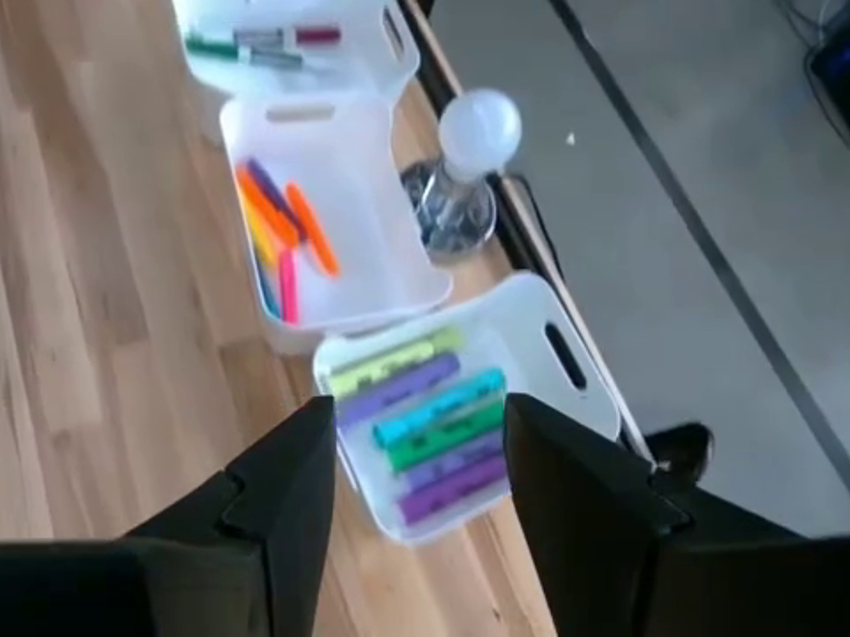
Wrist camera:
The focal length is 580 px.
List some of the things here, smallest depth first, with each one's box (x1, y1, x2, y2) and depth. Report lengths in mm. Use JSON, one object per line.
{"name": "purple marker", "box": [398, 455, 506, 526], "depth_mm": 396}
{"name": "purple marker", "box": [404, 430, 503, 492], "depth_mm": 421}
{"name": "green marker", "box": [388, 400, 505, 472], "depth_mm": 426}
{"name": "purple marker", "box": [336, 352, 460, 428], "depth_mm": 427}
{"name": "yellow marker", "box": [328, 327, 462, 398], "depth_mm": 431}
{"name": "teal marker", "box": [374, 368, 505, 448], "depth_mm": 445}
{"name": "orange marker", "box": [278, 249, 299, 324], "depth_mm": 462}
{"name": "white plastic bin", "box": [313, 272, 620, 545], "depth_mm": 466}
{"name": "yellow marker", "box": [237, 189, 278, 271], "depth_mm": 470}
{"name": "orange marker", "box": [236, 166, 299, 248], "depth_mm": 479}
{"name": "orange marker", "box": [285, 182, 340, 278], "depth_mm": 491}
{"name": "purple marker", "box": [246, 157, 306, 241], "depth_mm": 493}
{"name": "white plastic bin", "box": [220, 92, 453, 354], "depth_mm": 507}
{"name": "lime green marker", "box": [184, 34, 305, 69], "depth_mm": 532}
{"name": "white plastic bin", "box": [177, 0, 420, 143], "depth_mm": 548}

